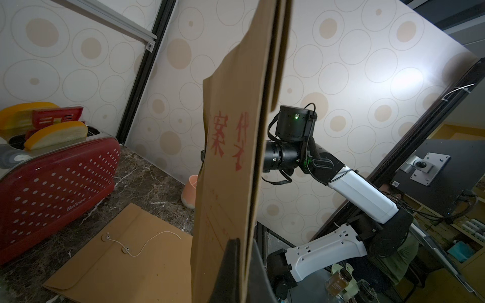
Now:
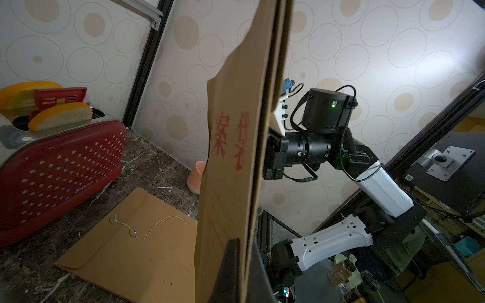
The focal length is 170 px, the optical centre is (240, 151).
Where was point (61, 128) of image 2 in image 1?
[56, 146]
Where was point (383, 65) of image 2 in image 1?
[361, 80]
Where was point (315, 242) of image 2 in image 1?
[308, 250]
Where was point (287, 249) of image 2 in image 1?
[281, 258]
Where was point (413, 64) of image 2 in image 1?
[388, 79]
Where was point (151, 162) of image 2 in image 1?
[145, 178]
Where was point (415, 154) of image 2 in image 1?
[398, 161]
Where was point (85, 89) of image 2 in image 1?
[81, 108]
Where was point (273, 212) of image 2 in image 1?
[268, 224]
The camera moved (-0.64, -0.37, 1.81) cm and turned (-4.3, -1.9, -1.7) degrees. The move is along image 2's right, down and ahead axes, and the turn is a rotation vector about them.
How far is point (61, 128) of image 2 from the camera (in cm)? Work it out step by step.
Same point in image 1: (56, 146)
Lens distortion: small
Without the rotation = (56, 146) rotated by (4.3, 1.9, 1.7) degrees = (67, 128)
Disparity in x = 67 - 61 = 6 px, too small to triangulate
Depth by eye ≈ 30.5 cm
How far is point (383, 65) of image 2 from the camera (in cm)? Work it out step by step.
Same point in image 1: (361, 80)
Lens distortion: small
Without the rotation = (361, 80) rotated by (4.3, 1.9, 1.7) degrees = (377, 66)
Disparity in x = 377 - 383 = -6 px, too small to triangulate
Depth by eye ≈ 56.8 cm
